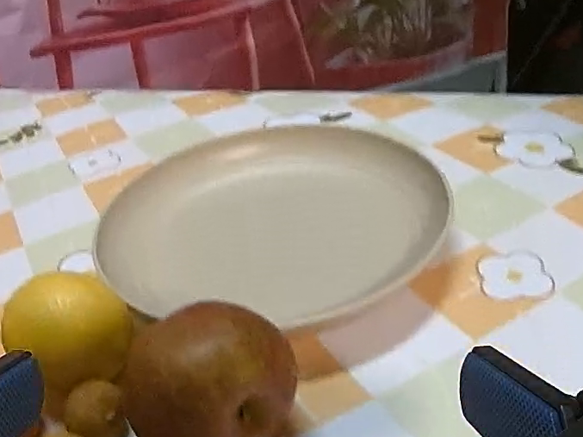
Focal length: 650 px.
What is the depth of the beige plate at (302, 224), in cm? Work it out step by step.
True size ≈ 19.4 cm
Edge pixels: (98, 227), (447, 227)
Apparent size = 447 − 98 = 349 px
Depth = focal length × true size / apparent size = 650 × 19.4 / 349 = 36.1 cm
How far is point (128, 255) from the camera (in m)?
0.362
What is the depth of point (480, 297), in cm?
30.1
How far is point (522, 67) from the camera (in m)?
1.391
